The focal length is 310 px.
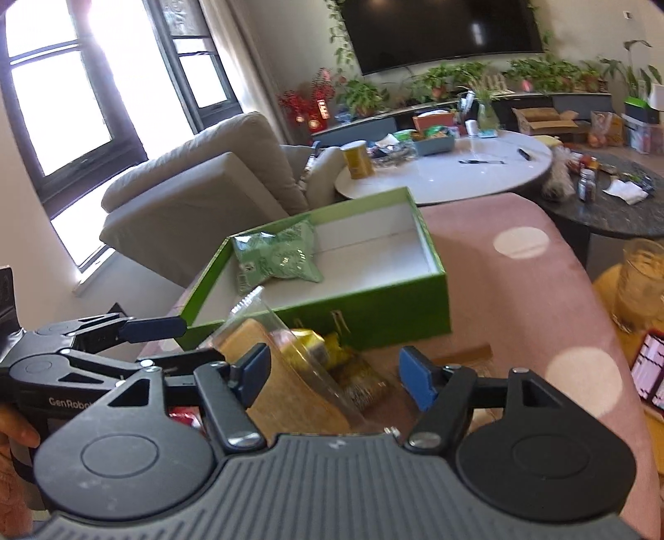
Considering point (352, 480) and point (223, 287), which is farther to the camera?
point (223, 287)

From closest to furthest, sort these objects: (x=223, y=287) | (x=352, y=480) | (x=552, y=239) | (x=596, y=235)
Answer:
1. (x=352, y=480)
2. (x=552, y=239)
3. (x=223, y=287)
4. (x=596, y=235)

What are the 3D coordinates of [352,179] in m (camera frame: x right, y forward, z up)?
(0.060, 1.018, 0.330)

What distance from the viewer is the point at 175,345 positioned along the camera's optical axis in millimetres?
389

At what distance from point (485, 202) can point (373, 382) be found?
33.1 cm

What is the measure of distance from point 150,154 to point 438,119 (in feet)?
4.801

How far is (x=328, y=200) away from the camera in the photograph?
3.149ft

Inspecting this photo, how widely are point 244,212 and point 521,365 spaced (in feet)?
1.994

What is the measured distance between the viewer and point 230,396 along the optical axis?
7.4 cm

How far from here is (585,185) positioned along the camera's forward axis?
0.605 metres

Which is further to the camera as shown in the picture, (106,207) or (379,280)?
(106,207)

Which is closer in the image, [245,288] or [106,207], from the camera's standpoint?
[245,288]

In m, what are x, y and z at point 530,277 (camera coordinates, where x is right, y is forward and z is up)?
(0.204, 0.275, -0.001)

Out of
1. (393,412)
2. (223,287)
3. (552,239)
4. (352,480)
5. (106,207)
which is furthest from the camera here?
(106,207)

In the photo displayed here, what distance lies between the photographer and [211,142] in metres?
0.622

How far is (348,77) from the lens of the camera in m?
2.137

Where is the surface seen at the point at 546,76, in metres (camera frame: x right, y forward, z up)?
(1.693, 1.623, 1.597)

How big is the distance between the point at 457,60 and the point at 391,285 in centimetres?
256.5

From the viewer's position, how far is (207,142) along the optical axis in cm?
62.4

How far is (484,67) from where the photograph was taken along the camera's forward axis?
178.2cm

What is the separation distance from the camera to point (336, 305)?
0.247 meters

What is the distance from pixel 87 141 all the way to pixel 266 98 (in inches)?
59.52

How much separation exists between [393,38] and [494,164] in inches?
74.13
